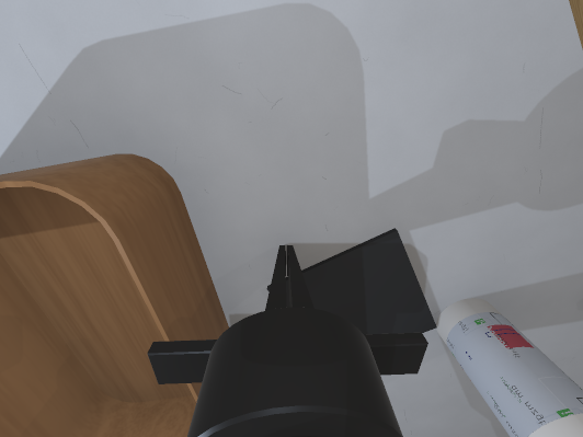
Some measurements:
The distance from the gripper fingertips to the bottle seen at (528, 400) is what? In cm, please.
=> The gap between the jaw tips and the bottle seen at (528, 400) is about 16.0 centimetres.
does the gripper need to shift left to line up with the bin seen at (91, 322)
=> yes
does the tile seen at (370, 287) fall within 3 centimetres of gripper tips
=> no
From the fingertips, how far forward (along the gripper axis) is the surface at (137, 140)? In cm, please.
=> Projected onto the approach axis, the distance from the fingertips to the surface at (137, 140) comes to 0.7 centimetres.
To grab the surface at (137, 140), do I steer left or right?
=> In this image, the surface at (137, 140) sits on the gripper's left.
